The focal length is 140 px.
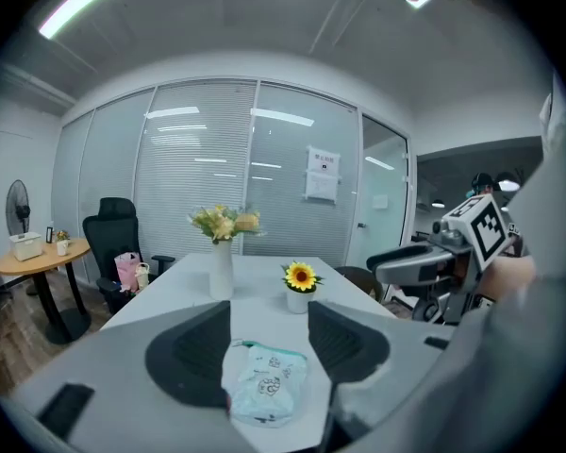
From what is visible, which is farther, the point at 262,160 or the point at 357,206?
the point at 357,206

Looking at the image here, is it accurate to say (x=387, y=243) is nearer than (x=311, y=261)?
No

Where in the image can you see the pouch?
[265, 382]

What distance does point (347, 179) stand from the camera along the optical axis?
4.468 feet

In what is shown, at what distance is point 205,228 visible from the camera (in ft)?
1.341

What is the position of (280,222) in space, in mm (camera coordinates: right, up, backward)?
(-21, 38, -1263)

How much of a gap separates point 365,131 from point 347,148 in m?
0.679

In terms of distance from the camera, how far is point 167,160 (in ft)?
3.136

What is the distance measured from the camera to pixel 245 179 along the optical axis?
1142 millimetres

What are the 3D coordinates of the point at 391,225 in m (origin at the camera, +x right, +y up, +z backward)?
(1.604, 0.029, -1.834)

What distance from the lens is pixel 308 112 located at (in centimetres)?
118.6

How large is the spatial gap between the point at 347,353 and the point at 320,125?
161.3cm

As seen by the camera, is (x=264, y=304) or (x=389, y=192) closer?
(x=264, y=304)

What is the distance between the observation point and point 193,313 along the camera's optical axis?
0.072 metres

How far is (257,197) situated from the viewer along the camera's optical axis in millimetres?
1189

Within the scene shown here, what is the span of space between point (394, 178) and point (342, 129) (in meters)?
1.194

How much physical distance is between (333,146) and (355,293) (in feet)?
4.289

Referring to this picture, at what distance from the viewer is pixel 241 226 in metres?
0.417
